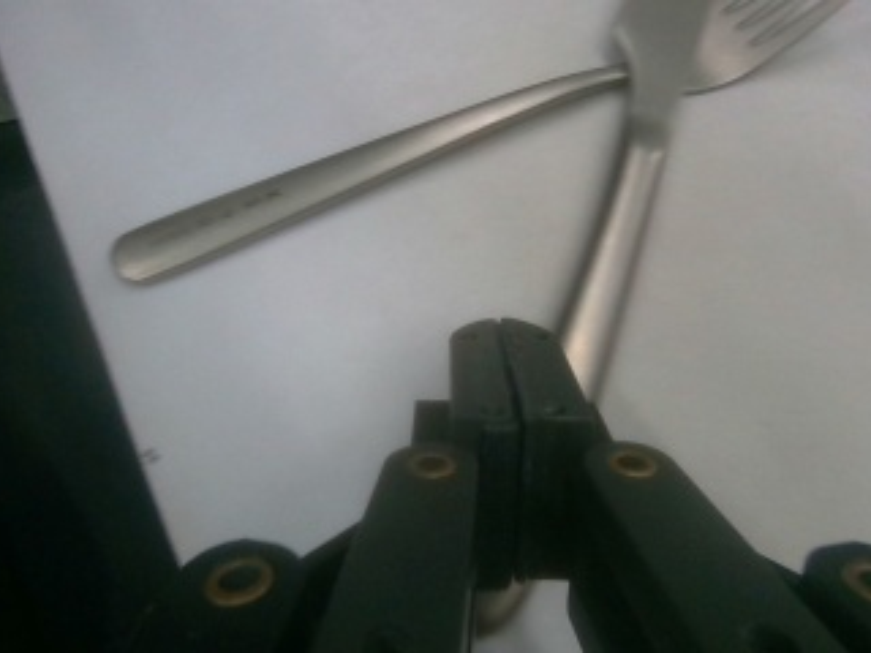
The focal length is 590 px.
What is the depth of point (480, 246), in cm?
13.0
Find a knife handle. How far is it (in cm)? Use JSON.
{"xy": [616, 246], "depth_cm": 13.0}
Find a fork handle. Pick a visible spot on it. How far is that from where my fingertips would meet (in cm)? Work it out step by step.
Where the fingertips would meet: pixel (492, 361), depth ≈ 11.2 cm
Fork handle: pixel (371, 170), depth ≈ 13.4 cm
Ahead = object depth - fingertip depth = 13.4 - 11.2 = 2.2 cm
Right of the fingertips ≈ -2.6 cm
Down from the fingertips ≈ -4.2 cm
Total distance = √(ahead² + right² + down²) = √(2.2² + (-2.6)² + (-4.2)²) = 5.4 cm
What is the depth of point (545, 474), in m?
0.075
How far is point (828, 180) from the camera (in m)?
0.137
